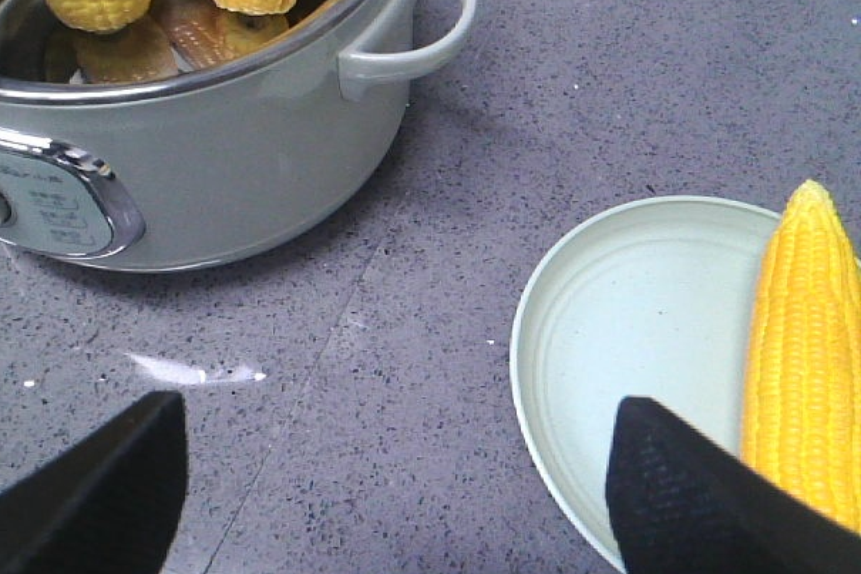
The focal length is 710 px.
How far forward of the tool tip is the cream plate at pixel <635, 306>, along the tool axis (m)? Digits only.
0.221
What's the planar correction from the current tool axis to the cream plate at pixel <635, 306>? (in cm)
11.5 to the right and 7.4 down
